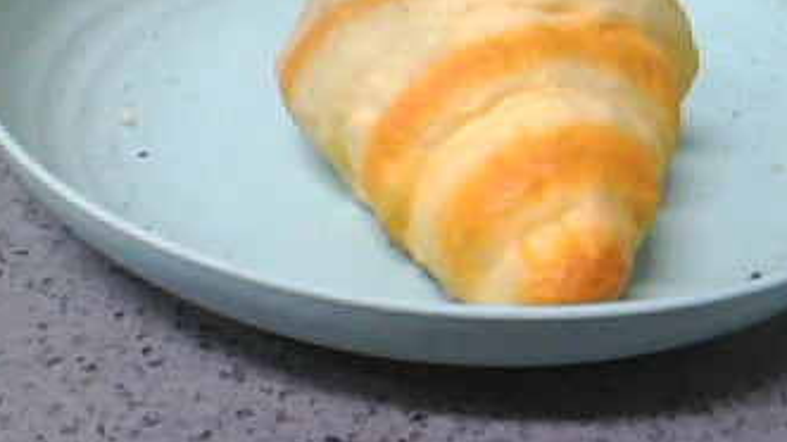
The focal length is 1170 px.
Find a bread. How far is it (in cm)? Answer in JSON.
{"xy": [488, 91], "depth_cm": 20.2}
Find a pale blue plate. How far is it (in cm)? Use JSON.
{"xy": [105, 32], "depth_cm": 27.2}
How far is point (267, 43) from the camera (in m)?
0.285
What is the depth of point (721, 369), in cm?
20.7
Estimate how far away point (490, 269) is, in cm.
19.6
